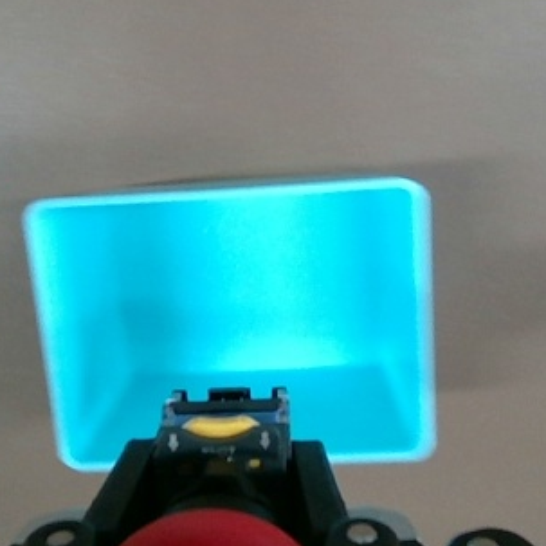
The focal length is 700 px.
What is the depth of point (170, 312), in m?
0.327
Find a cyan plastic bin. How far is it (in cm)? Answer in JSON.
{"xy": [262, 287], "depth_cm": 32.3}
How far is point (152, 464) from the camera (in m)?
0.148
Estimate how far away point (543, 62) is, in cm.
29.9
